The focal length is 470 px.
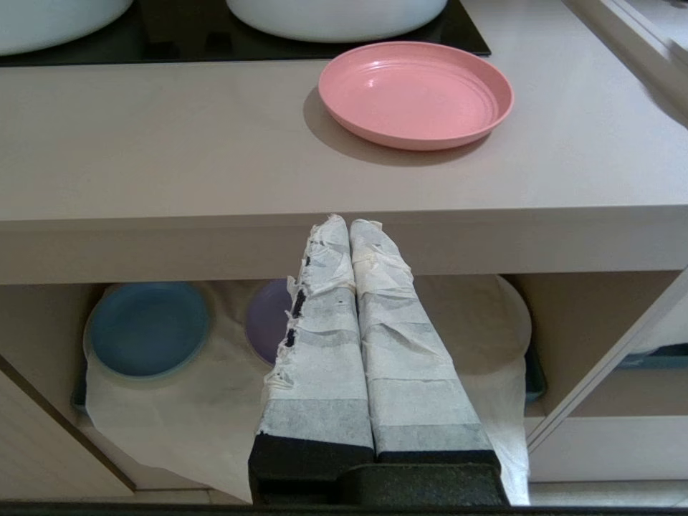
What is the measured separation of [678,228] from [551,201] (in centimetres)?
13.6

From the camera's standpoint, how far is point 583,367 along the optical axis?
72.0cm

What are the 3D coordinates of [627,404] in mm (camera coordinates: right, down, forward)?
(493, 257, 844)

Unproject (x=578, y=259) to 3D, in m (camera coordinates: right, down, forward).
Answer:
(0.235, 0.002, 0.487)

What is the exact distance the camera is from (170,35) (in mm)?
621

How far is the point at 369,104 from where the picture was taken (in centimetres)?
50.9

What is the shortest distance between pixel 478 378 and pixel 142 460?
0.568 metres

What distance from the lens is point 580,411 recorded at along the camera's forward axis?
832 millimetres

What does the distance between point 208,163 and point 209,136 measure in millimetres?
47

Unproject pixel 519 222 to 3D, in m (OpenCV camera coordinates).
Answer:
(0.156, -0.032, 0.428)

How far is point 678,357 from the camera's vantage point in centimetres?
87.3

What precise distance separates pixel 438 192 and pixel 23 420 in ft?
2.229

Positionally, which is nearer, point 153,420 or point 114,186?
point 114,186

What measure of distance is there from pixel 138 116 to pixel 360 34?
0.296 m

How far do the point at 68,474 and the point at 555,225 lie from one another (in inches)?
38.31

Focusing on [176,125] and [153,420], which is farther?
[153,420]

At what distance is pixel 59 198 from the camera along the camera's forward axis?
0.397 meters

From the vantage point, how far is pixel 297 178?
42.6 centimetres

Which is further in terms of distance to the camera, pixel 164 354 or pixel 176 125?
pixel 164 354

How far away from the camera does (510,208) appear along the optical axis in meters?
0.414

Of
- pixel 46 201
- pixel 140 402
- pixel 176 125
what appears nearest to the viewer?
pixel 46 201

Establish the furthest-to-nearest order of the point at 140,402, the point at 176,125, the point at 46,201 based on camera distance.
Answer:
the point at 140,402, the point at 176,125, the point at 46,201

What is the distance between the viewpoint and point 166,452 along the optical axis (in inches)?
28.50
